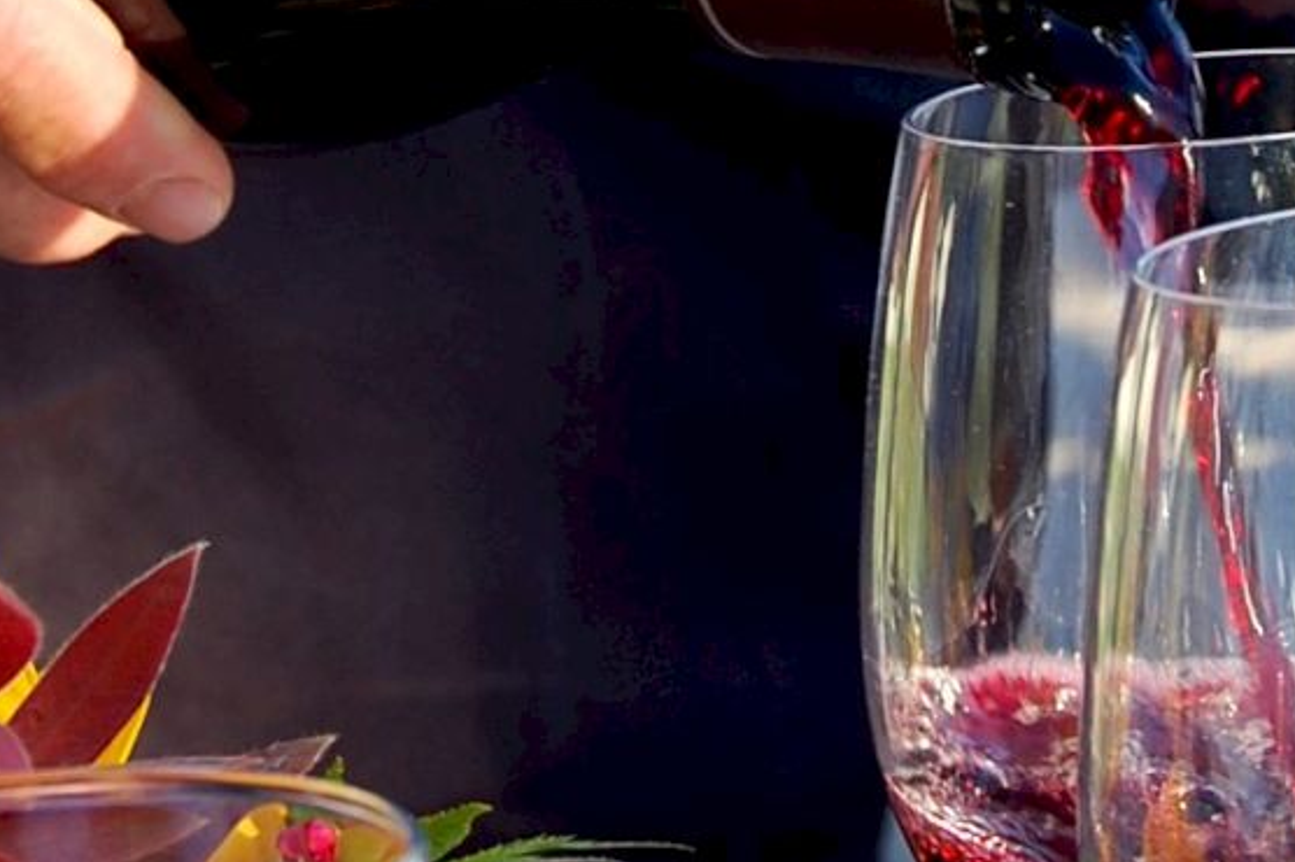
[request] Give me the range from the camera to the wine glass with red wine at (1039, 425). Give it in centimetres. Just the number.
[reply] 74.1
